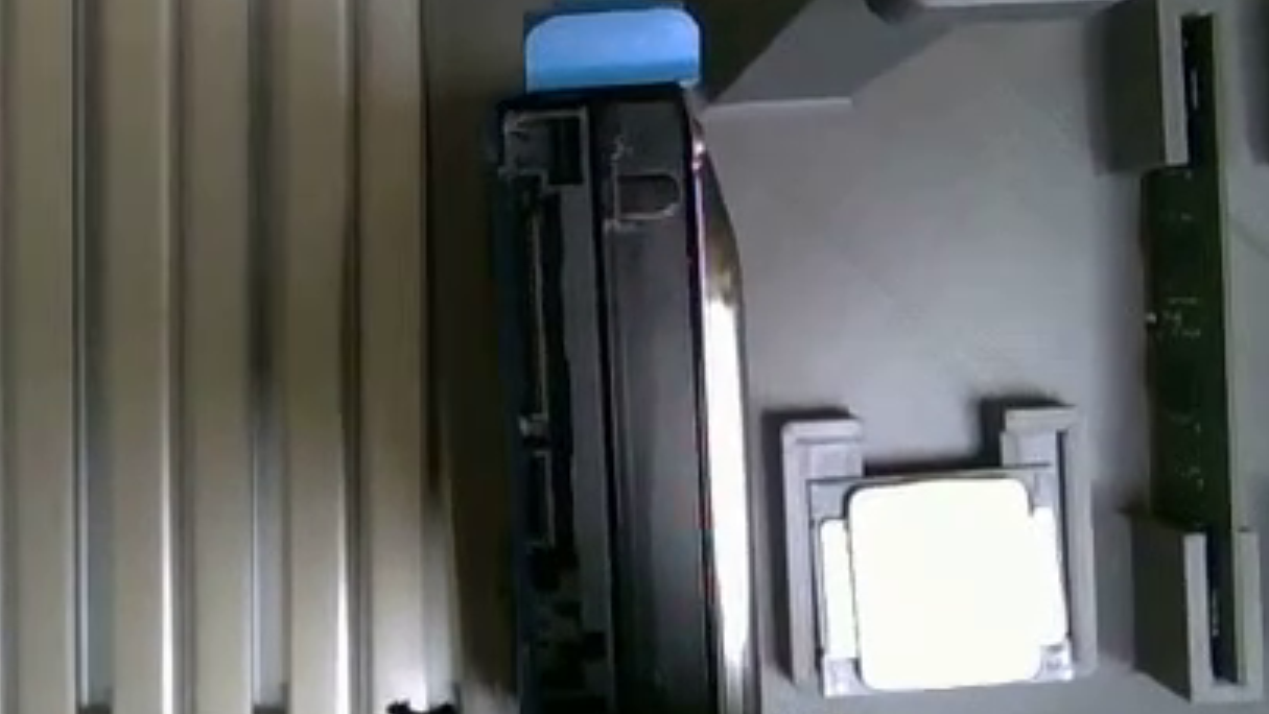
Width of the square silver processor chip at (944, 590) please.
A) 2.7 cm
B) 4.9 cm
B
